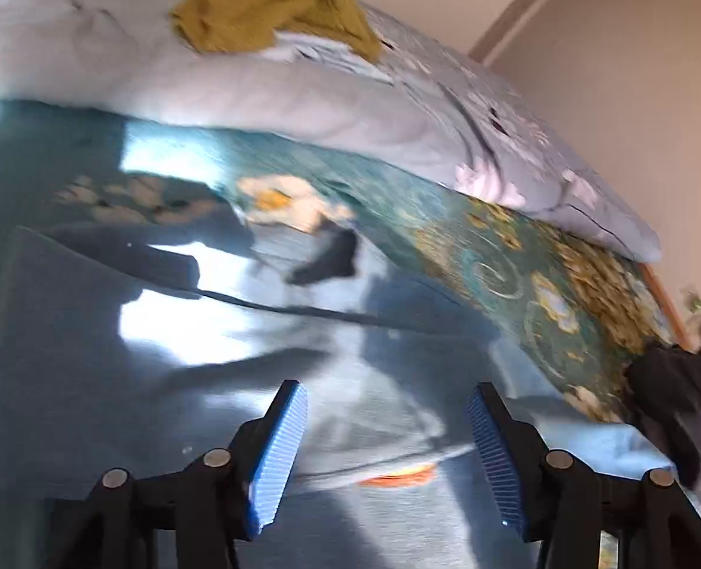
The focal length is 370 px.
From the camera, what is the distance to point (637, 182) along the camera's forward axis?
166.3 centimetres

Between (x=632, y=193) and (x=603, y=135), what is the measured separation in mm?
478

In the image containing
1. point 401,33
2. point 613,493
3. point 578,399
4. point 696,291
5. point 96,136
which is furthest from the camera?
point 696,291

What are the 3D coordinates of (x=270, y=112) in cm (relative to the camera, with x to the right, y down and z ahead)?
(-7.4, -15.3, 29.7)

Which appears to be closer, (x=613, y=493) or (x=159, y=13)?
(x=613, y=493)

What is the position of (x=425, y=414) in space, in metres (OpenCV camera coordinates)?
(0.044, 0.079, 0.208)

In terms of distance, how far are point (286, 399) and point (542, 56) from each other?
130.77 inches

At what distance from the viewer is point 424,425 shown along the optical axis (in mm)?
202

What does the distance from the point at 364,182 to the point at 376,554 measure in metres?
0.30

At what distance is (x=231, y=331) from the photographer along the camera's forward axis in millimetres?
194

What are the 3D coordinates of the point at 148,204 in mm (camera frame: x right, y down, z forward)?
(-141, -55, 222)

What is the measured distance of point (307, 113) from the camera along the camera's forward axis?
314 millimetres

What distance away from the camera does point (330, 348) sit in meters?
0.21

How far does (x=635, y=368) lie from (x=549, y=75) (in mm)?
2881

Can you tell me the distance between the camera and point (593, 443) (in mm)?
232

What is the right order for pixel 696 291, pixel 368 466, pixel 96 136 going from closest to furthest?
pixel 368 466 → pixel 96 136 → pixel 696 291

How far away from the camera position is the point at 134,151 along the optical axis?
0.24m

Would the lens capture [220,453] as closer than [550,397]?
Yes

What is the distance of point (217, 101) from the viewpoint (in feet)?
0.89

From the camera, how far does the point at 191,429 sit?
0.508 ft

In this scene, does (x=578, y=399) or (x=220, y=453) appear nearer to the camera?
(x=220, y=453)

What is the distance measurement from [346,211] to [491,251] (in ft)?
0.58

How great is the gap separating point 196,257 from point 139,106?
161 millimetres
